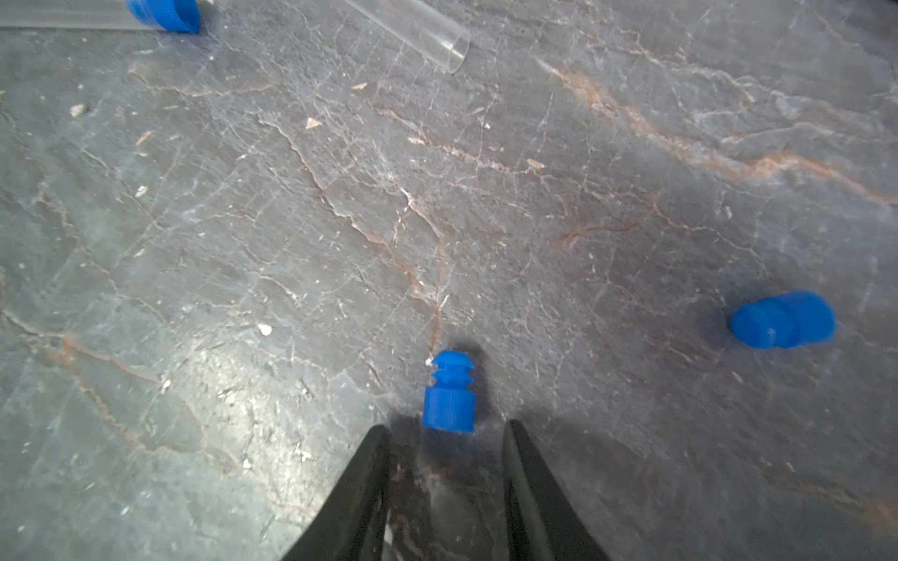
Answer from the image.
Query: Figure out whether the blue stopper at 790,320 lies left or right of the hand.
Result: right
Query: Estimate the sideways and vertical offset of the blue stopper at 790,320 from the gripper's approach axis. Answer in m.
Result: right: 0.108m; up: 0.031m
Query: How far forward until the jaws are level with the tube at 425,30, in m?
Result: about 0.103m
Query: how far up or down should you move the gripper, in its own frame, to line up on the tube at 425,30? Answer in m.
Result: up: 0.114m
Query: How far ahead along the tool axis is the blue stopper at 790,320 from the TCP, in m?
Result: about 0.020m
